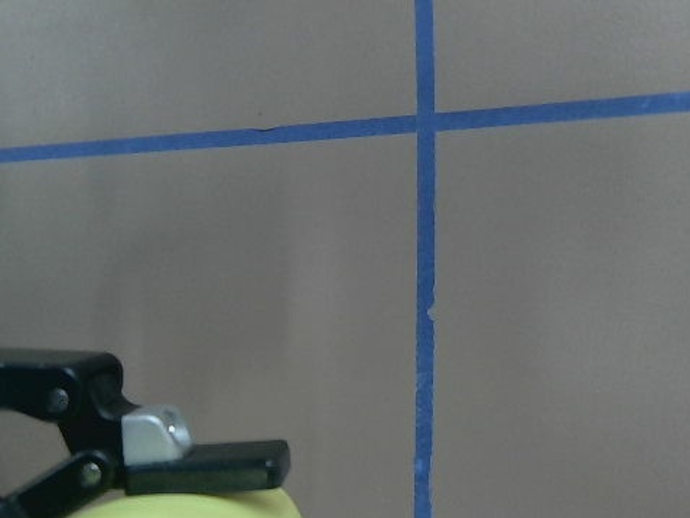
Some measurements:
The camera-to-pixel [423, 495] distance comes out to 35 centimeters.
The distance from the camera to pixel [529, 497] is 34 centimeters.
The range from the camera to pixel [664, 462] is 32 centimeters.
